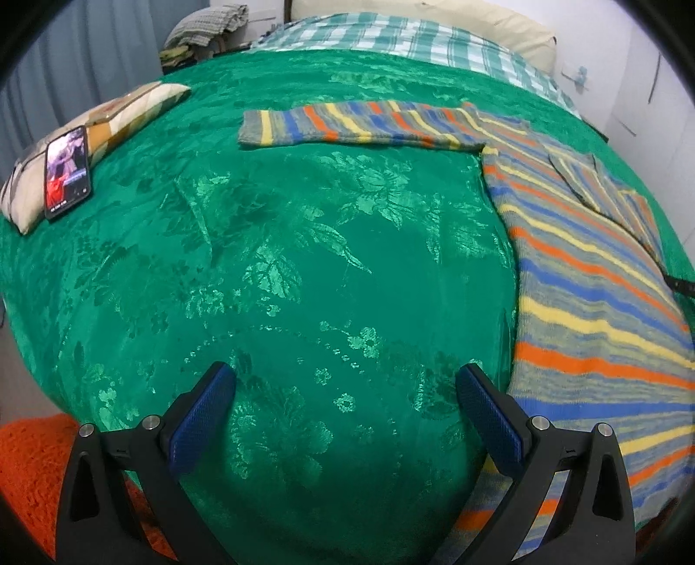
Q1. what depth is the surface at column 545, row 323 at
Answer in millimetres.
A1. 123 millimetres from the camera.

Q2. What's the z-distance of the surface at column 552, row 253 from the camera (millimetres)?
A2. The surface at column 552, row 253 sits about 151 millimetres away.

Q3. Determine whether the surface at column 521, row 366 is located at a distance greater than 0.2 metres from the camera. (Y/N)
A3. N

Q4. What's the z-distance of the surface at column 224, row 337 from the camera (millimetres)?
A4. Roughly 120 millimetres.

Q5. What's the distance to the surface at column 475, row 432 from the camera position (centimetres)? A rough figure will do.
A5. About 10 centimetres from the camera.

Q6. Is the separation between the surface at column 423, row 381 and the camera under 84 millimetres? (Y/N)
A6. N

